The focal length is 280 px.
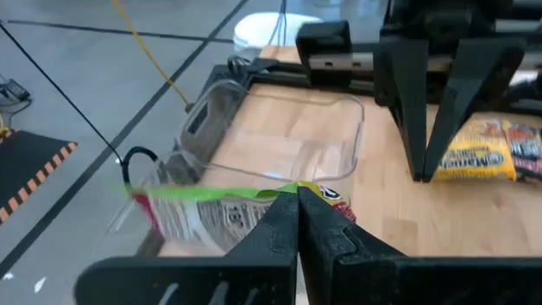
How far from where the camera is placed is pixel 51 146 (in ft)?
5.80

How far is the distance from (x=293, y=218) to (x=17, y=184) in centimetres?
208.8

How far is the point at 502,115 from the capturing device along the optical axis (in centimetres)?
52.5

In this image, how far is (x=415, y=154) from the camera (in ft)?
0.48

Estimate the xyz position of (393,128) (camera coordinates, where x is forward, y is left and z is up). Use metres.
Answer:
(0.535, -0.235, 0.046)

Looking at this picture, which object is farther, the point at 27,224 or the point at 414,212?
the point at 27,224

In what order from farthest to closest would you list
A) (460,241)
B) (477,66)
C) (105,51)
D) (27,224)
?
(105,51), (27,224), (460,241), (477,66)

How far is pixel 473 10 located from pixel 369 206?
1.028 feet

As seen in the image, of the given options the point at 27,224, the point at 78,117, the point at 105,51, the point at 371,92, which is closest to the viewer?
the point at 371,92

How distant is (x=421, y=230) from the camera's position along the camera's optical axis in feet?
1.27

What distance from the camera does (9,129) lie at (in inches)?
75.40

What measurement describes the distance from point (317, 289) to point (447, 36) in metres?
0.16

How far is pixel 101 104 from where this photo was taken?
2057 mm

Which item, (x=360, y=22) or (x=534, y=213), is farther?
(x=360, y=22)

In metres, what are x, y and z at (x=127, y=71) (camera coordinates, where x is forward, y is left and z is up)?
(2.344, 1.208, 0.682)

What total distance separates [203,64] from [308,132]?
203.1 centimetres

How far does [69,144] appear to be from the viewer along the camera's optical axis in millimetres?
1767

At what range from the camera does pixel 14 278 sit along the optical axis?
1.22 metres

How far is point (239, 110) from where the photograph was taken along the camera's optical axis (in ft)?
1.95

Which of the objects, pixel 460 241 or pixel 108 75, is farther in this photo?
pixel 108 75

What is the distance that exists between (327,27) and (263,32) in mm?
1245

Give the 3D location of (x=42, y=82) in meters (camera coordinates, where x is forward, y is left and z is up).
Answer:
(2.313, 1.900, 0.582)

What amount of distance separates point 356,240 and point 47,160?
2128mm
